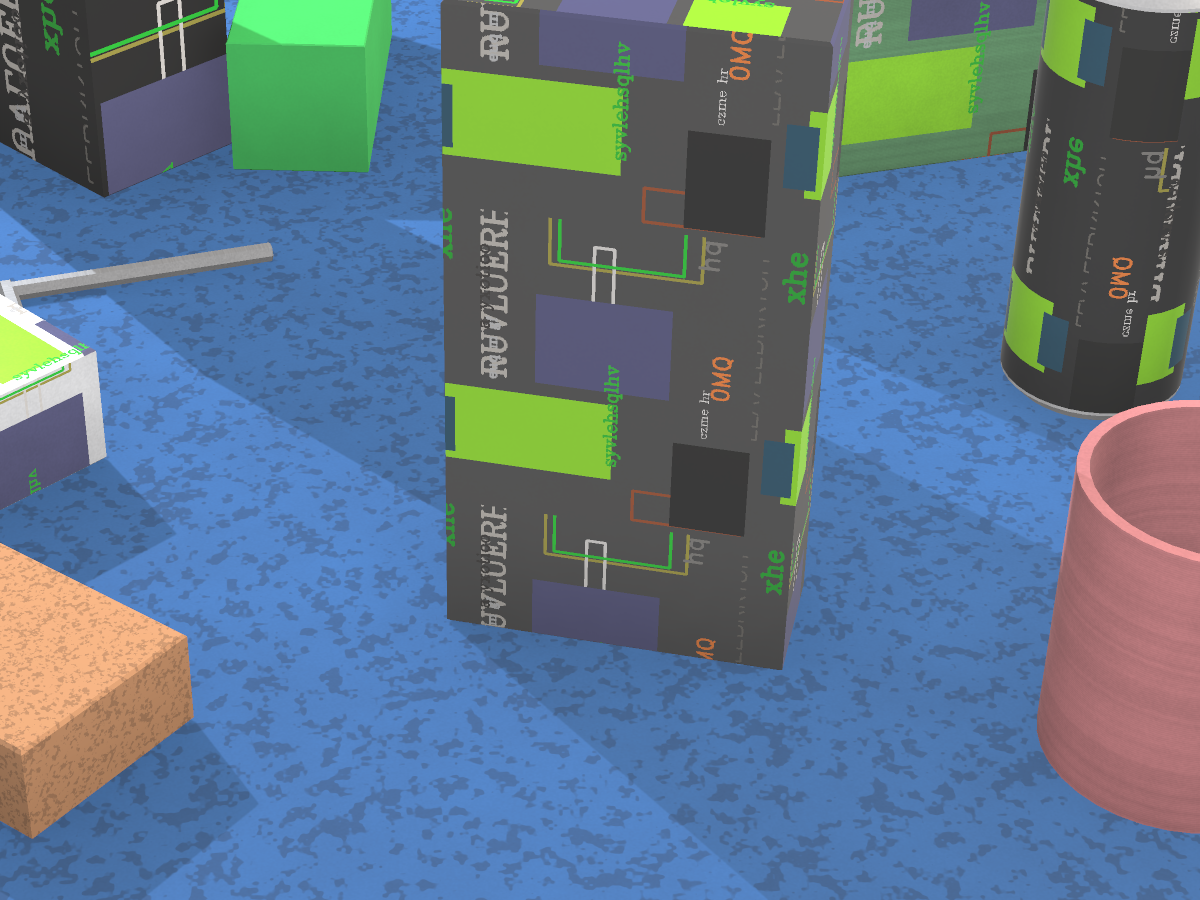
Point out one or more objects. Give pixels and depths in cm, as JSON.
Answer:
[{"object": "hex key", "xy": [135, 272], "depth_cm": 79.0}, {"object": "block", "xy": [306, 83], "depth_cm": 83.8}]

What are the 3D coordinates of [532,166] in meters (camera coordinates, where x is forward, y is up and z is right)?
(0.577, 0.064, -0.015)

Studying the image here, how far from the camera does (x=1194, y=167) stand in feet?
2.282

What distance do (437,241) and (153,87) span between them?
10.7 centimetres

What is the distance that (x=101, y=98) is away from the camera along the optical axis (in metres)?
0.818

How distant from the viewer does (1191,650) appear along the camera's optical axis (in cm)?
56.7

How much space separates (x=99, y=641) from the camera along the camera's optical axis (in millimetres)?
602

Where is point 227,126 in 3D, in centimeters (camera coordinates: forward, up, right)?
(86.5, 10.9, -12.6)

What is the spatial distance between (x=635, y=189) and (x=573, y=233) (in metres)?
0.019

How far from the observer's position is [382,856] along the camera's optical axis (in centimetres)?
58.2

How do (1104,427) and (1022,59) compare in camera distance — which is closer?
(1104,427)

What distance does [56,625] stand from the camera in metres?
0.607

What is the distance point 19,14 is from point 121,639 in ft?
0.982

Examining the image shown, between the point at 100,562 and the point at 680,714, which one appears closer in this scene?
the point at 680,714

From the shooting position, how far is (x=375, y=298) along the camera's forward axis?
788 mm

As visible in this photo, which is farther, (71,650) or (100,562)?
(100,562)

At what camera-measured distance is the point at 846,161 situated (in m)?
0.858

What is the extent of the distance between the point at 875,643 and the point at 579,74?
0.176m
